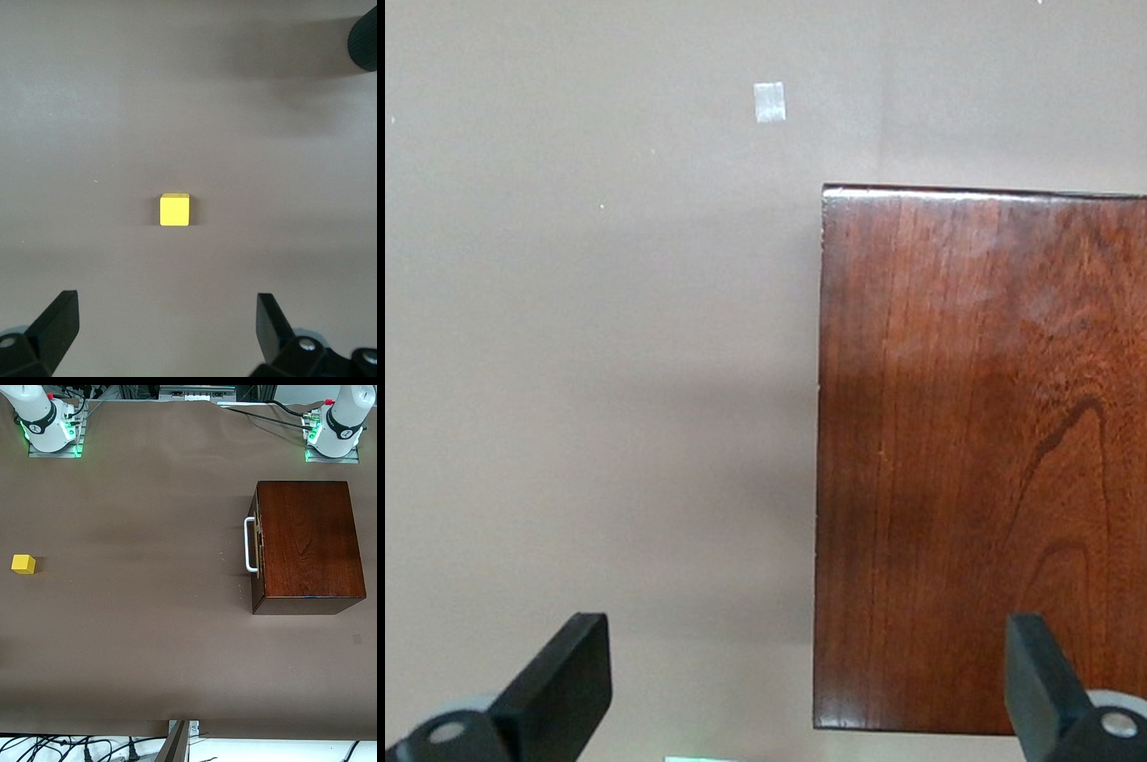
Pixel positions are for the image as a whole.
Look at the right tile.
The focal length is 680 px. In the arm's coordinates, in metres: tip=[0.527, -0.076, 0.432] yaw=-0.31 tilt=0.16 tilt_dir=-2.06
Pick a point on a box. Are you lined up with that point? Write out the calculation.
Box: pixel (1047, 462)
Going straight down, the gripper lands at: (843, 391)
Offset right in the picture: about 0.117 m
Offset up in the picture: about -0.044 m
Picture right, in the arm's axes = (cos(yaw), sin(yaw)) = (cos(-0.31), sin(-0.31)) = (0.952, -0.305)
Picture up, in the arm's axes = (-sin(yaw), cos(yaw)) = (0.305, 0.952)
Move = offset right * picture right + offset up * picture up = 0.117 * (0.952, -0.305) + (-0.044) * (0.305, 0.952) = (0.098, -0.078) m
New position = tip + move = (0.527, -0.076) + (0.098, -0.078) = (0.625, -0.154) m
Distance to move = sqrt(0.098^2 + (-0.078)^2) = 0.125 m
Lined up (within 0.02 m)? 0.125 >= 0.02, so no
